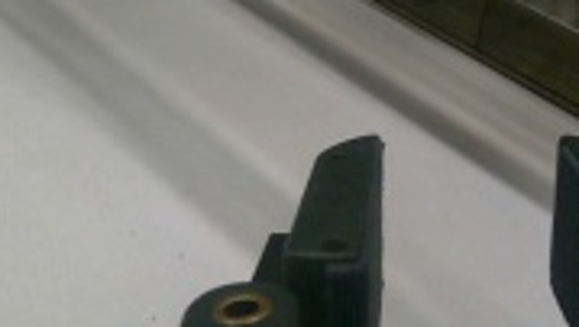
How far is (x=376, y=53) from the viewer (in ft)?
0.817

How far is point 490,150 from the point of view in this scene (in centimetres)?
21.1

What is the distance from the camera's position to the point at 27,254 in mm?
177

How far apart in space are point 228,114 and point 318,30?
0.194 ft

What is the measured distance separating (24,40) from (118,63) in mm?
33

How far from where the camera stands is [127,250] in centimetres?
17.8

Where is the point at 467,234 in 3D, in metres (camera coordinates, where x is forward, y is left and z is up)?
(0.185, -0.048, -0.019)

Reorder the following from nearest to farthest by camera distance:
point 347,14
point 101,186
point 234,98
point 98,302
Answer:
1. point 98,302
2. point 101,186
3. point 234,98
4. point 347,14

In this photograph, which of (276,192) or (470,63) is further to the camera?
(470,63)

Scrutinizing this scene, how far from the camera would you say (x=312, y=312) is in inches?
2.81

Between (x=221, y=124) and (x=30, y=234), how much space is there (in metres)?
0.061

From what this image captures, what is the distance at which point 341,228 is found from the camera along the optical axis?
76 mm

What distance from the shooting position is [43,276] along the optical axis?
17.2cm

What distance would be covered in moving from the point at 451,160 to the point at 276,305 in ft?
0.482

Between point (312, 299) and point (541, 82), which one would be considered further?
point (541, 82)

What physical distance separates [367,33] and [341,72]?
1.12 inches

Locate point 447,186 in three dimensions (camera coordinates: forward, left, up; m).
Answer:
(0.198, -0.046, -0.007)

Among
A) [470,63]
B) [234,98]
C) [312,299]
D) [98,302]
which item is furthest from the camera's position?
[470,63]

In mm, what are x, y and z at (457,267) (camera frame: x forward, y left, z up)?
(176, -43, -26)

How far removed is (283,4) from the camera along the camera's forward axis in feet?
0.892

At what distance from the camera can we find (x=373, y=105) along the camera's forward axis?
226 mm

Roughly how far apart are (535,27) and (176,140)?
0.392 ft
